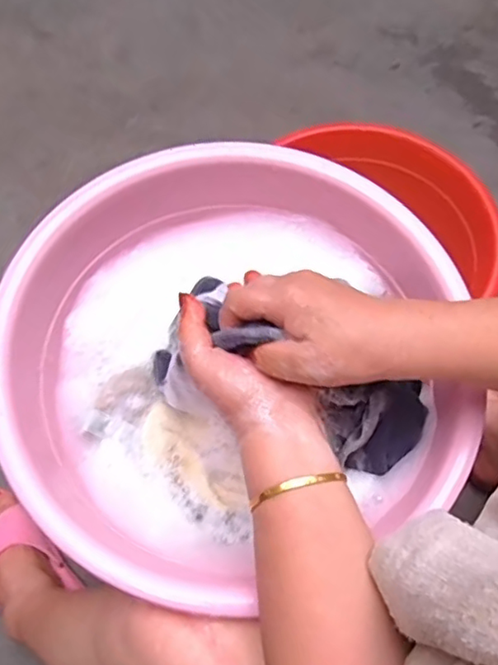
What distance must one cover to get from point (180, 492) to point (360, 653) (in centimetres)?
22.7

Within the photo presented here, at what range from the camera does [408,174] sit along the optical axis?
92.1cm

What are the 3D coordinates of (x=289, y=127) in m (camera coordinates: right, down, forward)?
(0.076, -0.363, 1.140)

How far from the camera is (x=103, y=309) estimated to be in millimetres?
529

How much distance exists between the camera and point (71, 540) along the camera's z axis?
38.4cm

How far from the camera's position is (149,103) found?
1.15 m

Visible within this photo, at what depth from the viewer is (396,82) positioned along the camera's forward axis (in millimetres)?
1186

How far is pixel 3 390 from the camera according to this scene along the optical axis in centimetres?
42.5

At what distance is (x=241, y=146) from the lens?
1.669ft

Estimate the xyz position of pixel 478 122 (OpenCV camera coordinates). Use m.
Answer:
(0.421, -0.379, 1.138)

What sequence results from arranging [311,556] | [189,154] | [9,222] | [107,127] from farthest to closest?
[107,127] > [9,222] > [189,154] > [311,556]

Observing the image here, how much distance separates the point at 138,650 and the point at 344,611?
0.524 feet

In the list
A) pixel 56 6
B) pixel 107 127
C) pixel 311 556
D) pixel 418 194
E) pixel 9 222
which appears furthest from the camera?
pixel 56 6

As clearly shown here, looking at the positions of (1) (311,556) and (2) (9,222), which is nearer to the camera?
(1) (311,556)

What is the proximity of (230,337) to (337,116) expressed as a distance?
35.14 inches

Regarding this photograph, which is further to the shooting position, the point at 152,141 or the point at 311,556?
the point at 152,141

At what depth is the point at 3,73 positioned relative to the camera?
3.874 feet

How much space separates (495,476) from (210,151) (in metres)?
0.53

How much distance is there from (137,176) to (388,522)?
0.33 m

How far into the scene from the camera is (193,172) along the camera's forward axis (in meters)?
0.51

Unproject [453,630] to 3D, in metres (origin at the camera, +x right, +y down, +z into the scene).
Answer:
(0.080, 0.116, 0.220)

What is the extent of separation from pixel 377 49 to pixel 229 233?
0.86m

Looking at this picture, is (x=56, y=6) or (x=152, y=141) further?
(x=56, y=6)
